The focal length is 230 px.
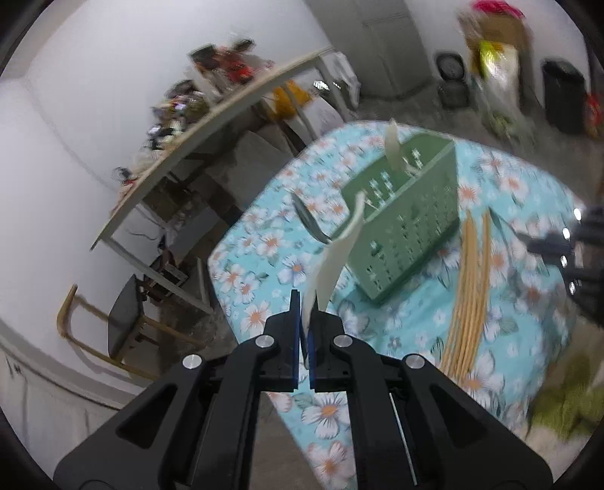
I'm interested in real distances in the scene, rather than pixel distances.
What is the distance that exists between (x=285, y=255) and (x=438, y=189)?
283 mm

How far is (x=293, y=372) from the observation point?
69 millimetres

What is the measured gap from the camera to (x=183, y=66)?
1.35 metres

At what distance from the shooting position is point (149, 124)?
1.49 meters

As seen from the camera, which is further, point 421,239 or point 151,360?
point 151,360

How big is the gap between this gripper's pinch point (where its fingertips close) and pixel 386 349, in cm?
18.1

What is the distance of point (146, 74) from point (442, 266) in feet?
7.50

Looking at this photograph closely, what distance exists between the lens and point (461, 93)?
1123mm

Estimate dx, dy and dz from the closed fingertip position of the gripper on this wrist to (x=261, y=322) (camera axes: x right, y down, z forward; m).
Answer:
(-0.066, 0.096, 0.219)

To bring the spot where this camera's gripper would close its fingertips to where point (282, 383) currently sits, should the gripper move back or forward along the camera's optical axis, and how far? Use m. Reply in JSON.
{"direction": "back", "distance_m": 0.063}

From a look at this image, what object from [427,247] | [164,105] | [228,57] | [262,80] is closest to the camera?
[427,247]

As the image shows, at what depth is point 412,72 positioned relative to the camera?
155.4 centimetres

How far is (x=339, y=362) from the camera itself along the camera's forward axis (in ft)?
0.24

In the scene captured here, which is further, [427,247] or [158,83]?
[158,83]

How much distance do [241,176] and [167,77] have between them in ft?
4.33

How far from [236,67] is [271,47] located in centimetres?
106.3

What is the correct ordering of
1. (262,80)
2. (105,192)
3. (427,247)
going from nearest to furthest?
(427,247), (262,80), (105,192)

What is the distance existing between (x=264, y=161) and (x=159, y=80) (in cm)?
130.9

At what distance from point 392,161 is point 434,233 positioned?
0.11m

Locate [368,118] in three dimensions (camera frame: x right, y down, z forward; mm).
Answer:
(546, -1015, 1690)

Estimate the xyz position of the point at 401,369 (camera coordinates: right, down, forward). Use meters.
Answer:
(0.034, 0.044, 0.065)

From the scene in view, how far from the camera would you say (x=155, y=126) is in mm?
993

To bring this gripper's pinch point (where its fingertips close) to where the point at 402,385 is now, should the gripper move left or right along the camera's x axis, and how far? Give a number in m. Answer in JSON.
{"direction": "right", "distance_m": 0.034}

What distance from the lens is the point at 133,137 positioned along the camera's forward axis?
147.5 cm

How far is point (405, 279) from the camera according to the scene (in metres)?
0.29

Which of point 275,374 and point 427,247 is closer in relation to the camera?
point 275,374

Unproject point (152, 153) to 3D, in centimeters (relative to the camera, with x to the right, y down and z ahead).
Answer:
(-85.2, -48.6, 104.5)
